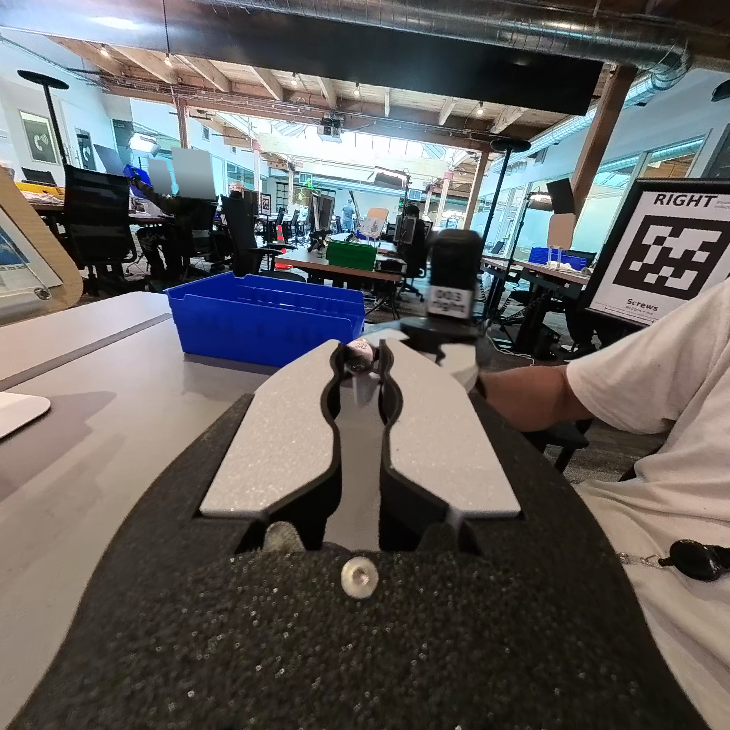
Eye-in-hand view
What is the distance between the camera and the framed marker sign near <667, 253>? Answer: 65.2 cm.
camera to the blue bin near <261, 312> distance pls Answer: 44.9 cm.
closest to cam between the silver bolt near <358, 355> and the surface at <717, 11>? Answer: The silver bolt near <358, 355>.
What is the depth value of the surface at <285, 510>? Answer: 6.4 cm.
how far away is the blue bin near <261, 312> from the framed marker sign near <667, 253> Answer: 83.8 cm.
